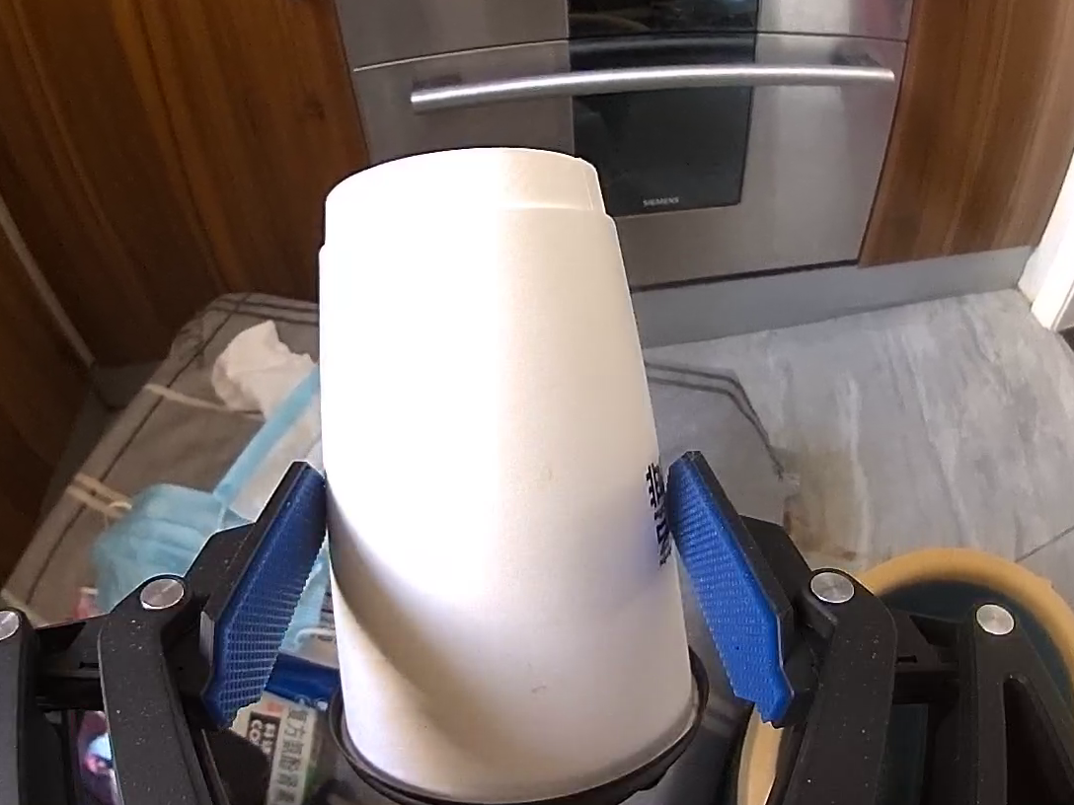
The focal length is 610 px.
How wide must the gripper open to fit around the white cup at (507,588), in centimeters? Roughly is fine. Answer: around 6 cm
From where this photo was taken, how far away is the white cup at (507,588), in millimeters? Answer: around 93 mm
